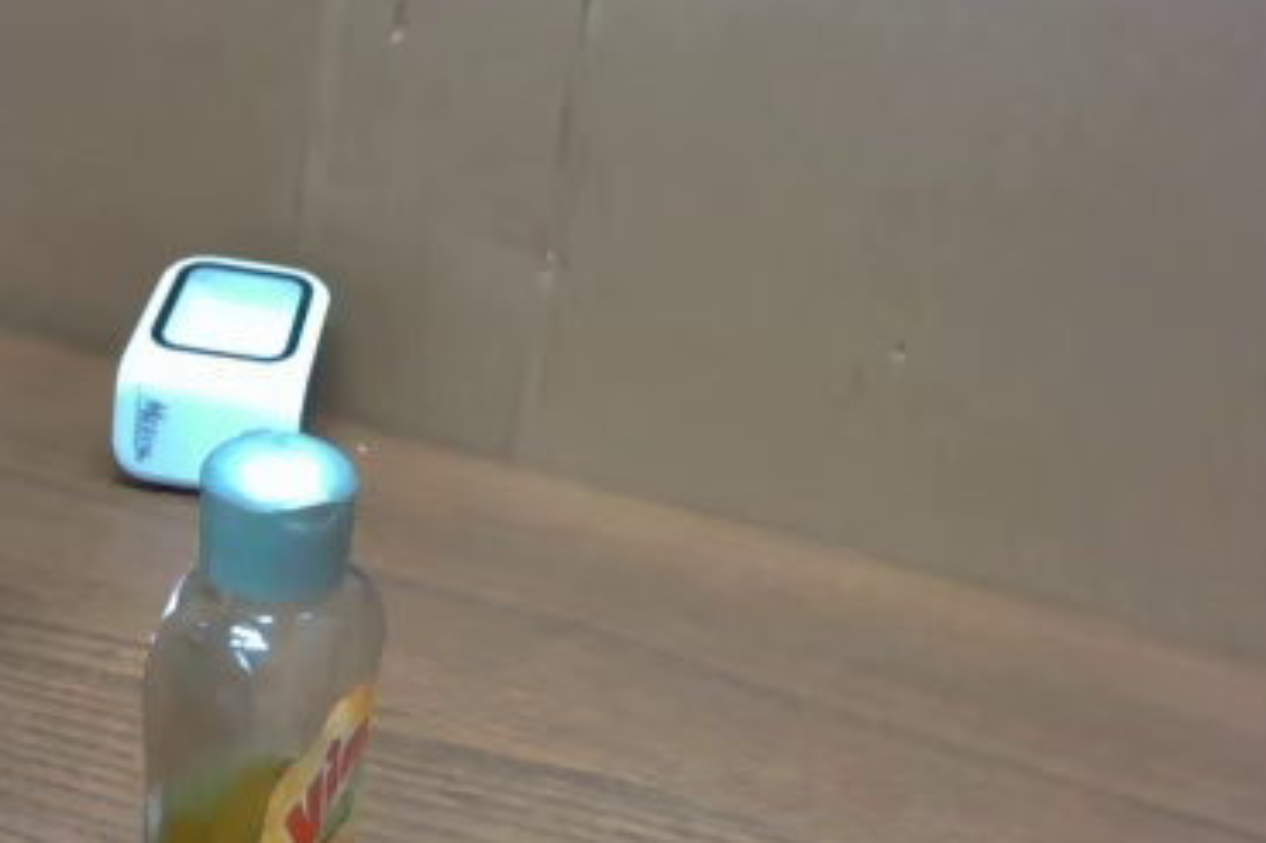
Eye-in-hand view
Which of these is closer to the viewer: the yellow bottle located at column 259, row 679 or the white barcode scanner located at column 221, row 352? yellow bottle
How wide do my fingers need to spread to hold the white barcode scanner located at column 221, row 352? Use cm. 9.0
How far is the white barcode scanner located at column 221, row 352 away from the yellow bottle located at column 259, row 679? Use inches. 14.2
